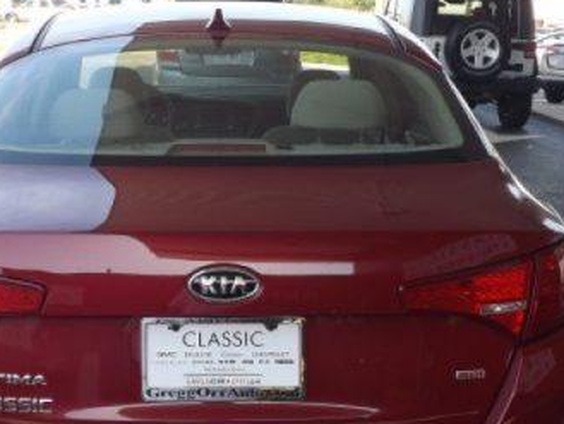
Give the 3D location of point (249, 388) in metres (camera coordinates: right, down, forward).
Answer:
(-0.07, 0.36, 2.14)

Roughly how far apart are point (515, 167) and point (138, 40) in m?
8.53

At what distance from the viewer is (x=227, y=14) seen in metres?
3.39

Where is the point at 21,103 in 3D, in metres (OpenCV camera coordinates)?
(-0.73, -0.30, 2.87)

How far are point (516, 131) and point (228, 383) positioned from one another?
1343 centimetres

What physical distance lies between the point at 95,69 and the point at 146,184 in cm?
81

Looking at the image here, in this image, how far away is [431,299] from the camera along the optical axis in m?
2.20

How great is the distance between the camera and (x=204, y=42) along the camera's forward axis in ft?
10.1

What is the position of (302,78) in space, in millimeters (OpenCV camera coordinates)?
(66, -443, 3472)

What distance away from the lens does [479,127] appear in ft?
9.85

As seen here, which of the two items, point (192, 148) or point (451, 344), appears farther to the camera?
point (192, 148)

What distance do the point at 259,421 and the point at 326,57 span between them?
1484mm

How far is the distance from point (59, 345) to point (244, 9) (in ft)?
5.98

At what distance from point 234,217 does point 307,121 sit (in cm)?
73

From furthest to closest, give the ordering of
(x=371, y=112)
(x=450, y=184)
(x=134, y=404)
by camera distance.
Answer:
1. (x=371, y=112)
2. (x=450, y=184)
3. (x=134, y=404)

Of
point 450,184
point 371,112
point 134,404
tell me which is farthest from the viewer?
point 371,112

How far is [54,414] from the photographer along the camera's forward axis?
2.12 meters

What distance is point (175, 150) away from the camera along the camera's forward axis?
2.63m

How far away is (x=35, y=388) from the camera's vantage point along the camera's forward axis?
2118 millimetres

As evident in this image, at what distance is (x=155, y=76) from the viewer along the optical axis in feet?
15.3

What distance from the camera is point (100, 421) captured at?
2112 mm

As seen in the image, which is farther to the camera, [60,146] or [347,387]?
[60,146]
